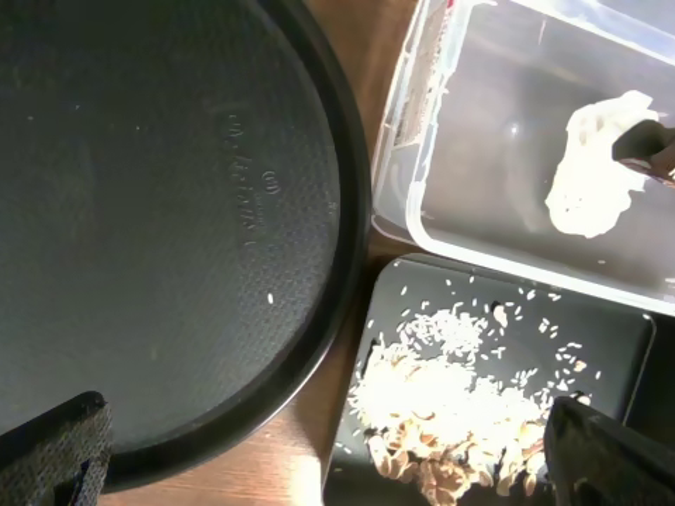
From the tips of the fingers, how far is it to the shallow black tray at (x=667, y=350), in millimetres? 381 mm
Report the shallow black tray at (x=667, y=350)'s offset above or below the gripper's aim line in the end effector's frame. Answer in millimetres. 149 mm down
